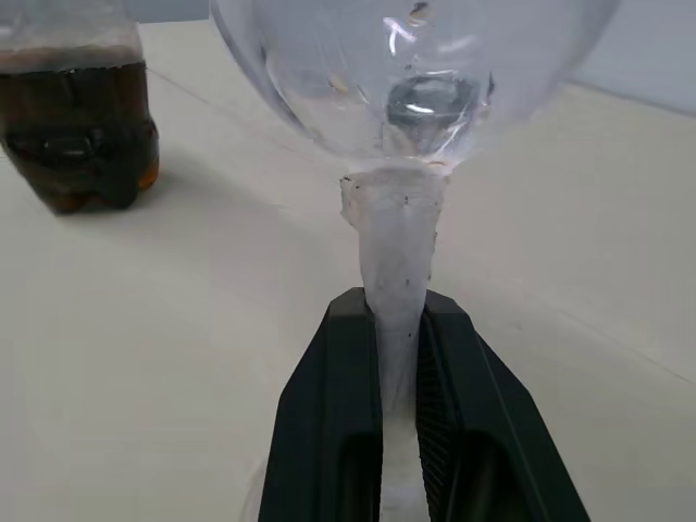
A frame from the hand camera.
How far back from the lens is pixel (x=380, y=301)? I need it in cm.
7.7cm
ok so pixel (x=46, y=97) and pixel (x=444, y=368), which one is further away from the camera in this shot
pixel (x=46, y=97)
Quick one: depth of pixel (x=35, y=39)? I need it in cm.
16.6cm
Calculate the distance from pixel (x=35, y=39) to pixel (x=380, y=301). I need it in cm.
17.8cm
Pixel (x=494, y=375) is less than 11cm from camera, true? True or false?
true
Okay, pixel (x=655, y=113) versus pixel (x=30, y=145): which one's closer to the camera?
pixel (x=30, y=145)
In three-dimensional space, how far apart are pixel (x=494, y=375) and pixel (x=444, y=368)? I need it in cm.
0.8cm
If you measured straight from pixel (x=46, y=97) to pixel (x=655, y=113) with a ruler, what would you get? I need it in cm.
48.7cm
